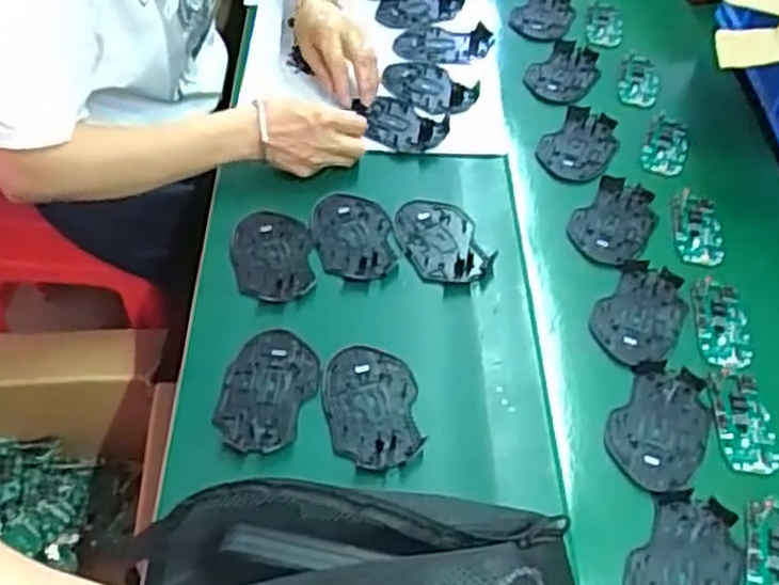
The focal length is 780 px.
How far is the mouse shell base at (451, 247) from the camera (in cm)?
74.3
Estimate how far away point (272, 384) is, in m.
0.64
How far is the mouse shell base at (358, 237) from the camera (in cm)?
75.2
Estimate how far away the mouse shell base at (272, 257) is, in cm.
73.5
